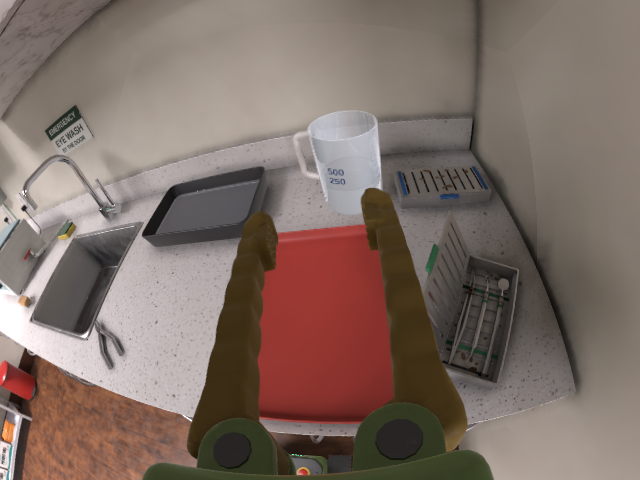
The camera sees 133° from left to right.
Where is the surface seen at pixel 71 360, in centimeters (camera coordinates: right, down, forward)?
(-57.9, 28.1, 41.5)

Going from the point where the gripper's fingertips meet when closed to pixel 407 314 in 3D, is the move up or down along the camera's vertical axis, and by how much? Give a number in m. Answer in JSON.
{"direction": "down", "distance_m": 0.035}

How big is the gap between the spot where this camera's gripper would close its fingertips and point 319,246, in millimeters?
327

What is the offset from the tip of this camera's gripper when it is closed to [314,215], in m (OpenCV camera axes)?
(-0.010, -0.037, 0.390)

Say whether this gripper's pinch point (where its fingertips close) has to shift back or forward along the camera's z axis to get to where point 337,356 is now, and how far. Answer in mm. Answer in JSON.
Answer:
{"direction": "forward", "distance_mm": 185}

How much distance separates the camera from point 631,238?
0.164 meters

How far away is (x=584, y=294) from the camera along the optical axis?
25.3 cm

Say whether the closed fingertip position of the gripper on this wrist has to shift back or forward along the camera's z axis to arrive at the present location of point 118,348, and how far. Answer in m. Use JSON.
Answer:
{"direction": "forward", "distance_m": 0.241}

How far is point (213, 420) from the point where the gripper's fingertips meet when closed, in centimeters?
13.4

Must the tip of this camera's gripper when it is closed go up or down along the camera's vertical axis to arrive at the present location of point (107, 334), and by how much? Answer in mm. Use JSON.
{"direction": "down", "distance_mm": 213}

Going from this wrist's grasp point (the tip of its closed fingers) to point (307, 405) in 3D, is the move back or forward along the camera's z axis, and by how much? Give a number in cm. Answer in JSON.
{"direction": "forward", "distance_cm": 14.5}

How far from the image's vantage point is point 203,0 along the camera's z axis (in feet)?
1.287

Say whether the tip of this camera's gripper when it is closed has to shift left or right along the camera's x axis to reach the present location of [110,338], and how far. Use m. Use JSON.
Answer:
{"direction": "left", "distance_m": 0.432}

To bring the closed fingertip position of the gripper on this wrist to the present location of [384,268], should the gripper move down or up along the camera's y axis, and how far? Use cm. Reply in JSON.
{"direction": "down", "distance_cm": 2.4}

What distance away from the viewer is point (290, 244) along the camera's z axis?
1.694 ft

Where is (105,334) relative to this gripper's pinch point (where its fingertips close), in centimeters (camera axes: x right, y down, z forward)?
(-45.5, 21.4, 26.7)

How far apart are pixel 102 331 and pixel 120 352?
9.4 centimetres

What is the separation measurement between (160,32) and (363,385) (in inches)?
31.44

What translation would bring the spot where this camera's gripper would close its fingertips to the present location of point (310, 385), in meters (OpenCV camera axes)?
(-0.012, 0.209, 0.164)
